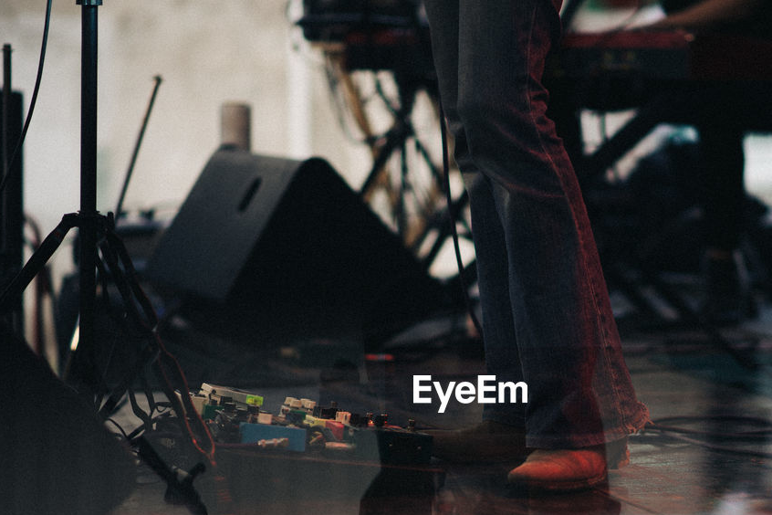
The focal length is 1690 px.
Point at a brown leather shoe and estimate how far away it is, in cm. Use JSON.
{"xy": [569, 467], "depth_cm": 262.9}
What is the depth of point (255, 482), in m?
2.656
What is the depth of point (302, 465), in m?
2.672
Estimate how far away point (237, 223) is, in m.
3.832
